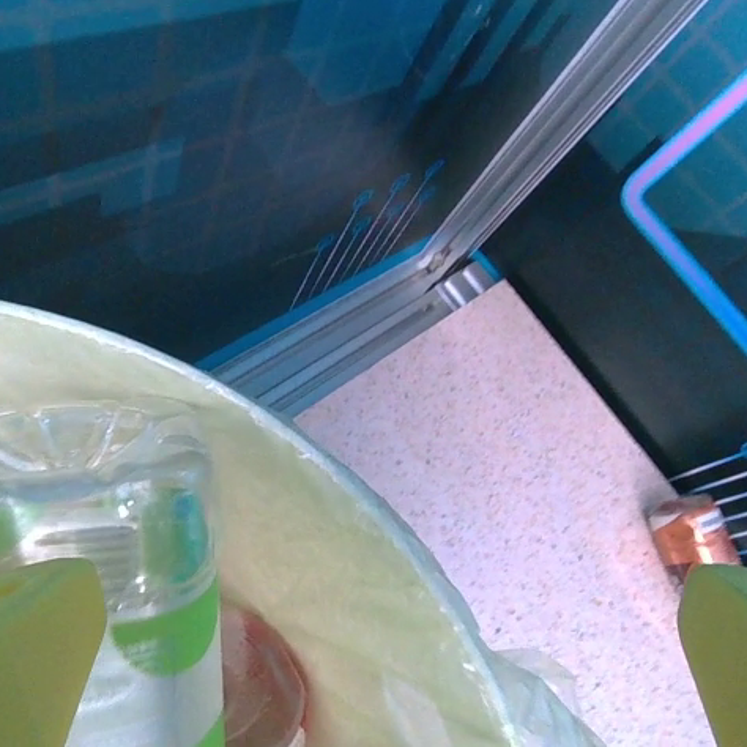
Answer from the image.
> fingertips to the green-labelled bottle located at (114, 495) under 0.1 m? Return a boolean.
true
